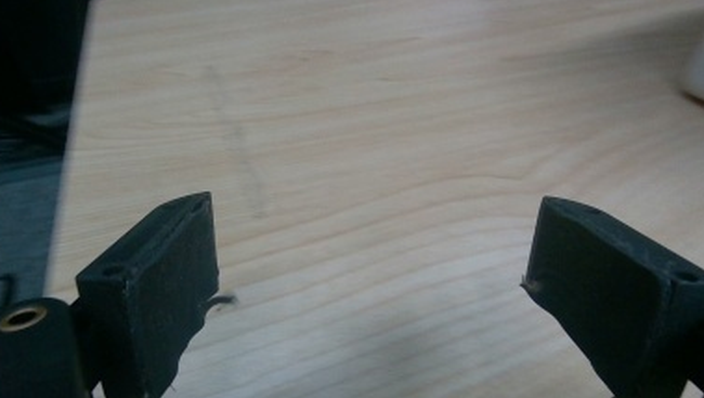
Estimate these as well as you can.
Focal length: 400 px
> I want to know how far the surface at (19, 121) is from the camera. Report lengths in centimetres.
105.7 cm.
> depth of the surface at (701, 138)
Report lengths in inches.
8.6 in.
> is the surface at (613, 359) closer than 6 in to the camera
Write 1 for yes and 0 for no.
1
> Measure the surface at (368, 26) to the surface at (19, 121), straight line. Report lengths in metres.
1.179 m.
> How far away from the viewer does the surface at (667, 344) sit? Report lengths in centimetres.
6.8 cm.
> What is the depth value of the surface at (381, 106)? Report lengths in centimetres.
23.4 cm.
